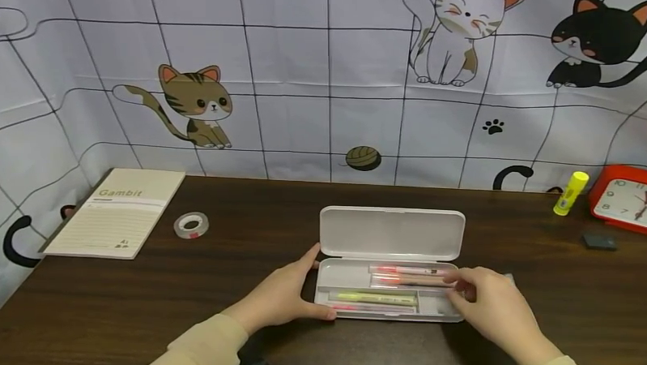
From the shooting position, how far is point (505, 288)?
1.434ft

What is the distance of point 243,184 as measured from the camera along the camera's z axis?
29.03 inches

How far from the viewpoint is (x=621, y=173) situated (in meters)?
0.582

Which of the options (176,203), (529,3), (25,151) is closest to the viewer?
(529,3)

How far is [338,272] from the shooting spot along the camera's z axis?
56.8 centimetres

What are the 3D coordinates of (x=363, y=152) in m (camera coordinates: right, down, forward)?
(0.070, -0.059, 0.674)

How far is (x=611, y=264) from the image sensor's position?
56.8 cm

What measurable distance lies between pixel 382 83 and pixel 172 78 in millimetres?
323

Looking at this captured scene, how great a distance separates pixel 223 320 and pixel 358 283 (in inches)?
7.81

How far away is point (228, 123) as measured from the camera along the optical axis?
0.660 metres

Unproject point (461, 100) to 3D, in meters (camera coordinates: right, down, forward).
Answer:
(0.214, -0.140, 0.582)

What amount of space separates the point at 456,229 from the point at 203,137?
44.7 cm

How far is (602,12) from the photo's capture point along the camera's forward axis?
0.440 meters

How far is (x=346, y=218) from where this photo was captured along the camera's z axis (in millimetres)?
546

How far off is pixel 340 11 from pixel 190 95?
0.281 metres

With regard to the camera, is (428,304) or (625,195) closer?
(428,304)

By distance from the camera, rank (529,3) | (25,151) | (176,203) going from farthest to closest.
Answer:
(176,203)
(25,151)
(529,3)

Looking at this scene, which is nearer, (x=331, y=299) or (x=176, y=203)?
(x=331, y=299)

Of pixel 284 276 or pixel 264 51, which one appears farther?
pixel 264 51

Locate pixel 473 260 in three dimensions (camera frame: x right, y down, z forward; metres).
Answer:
(0.222, 0.127, 0.574)

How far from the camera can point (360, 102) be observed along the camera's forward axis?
0.614 metres

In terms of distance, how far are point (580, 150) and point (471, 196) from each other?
0.659 ft

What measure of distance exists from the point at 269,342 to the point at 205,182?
1.150 ft
